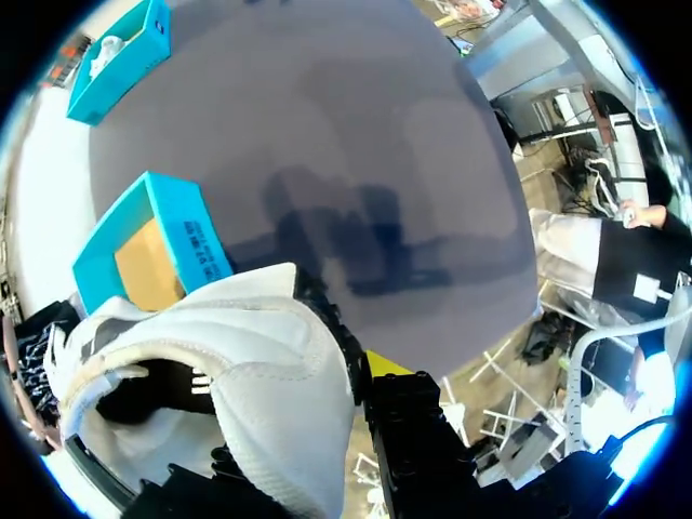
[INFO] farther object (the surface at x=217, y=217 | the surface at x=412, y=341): the surface at x=412, y=341
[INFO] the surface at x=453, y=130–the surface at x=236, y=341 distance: 485 millimeters
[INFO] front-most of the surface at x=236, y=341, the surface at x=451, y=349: the surface at x=236, y=341
